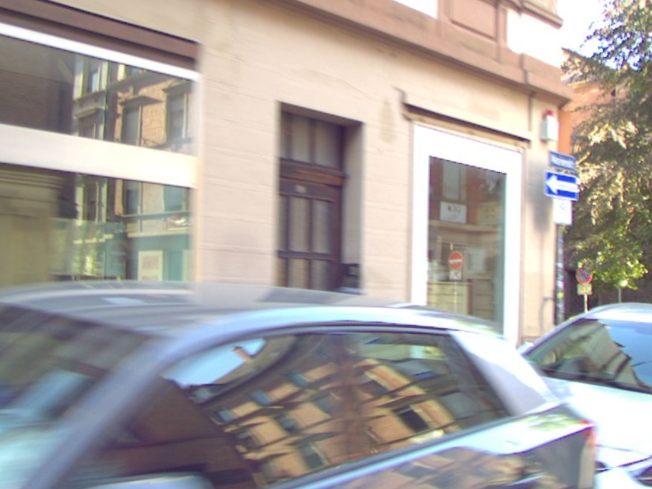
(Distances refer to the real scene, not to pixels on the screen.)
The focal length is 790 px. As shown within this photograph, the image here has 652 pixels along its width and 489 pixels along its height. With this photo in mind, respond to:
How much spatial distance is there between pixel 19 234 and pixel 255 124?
2318 millimetres

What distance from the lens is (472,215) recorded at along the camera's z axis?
1039cm

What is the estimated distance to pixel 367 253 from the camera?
8.02 m

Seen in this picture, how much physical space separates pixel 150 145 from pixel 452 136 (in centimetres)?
412

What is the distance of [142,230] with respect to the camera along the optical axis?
697cm

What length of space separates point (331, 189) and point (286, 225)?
74 centimetres

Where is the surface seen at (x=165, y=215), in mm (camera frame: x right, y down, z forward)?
(-1402, -248, 6725)

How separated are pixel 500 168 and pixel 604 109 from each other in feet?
59.7

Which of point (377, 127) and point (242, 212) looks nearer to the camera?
point (242, 212)

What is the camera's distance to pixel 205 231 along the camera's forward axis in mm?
6488

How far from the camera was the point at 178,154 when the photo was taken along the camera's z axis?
6.29 m

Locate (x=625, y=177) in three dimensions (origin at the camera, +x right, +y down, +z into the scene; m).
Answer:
(8.63, -1.82, 24.59)

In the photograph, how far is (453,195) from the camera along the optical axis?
10588mm

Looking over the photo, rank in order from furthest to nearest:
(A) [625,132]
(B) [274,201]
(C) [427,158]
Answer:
(A) [625,132] > (C) [427,158] > (B) [274,201]

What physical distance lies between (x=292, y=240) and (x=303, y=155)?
1.20 m

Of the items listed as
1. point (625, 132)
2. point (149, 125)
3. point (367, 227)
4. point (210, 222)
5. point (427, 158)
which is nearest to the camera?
point (210, 222)

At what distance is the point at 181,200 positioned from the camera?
6619mm

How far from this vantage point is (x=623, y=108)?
2613 centimetres

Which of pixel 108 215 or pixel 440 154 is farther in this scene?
pixel 440 154

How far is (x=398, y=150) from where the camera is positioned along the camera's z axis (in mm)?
8385

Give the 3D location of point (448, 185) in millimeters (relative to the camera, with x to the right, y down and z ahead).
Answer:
(1559, -731, 10692)

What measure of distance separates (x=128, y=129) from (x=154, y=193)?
25.7 inches

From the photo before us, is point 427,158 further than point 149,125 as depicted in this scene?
Yes
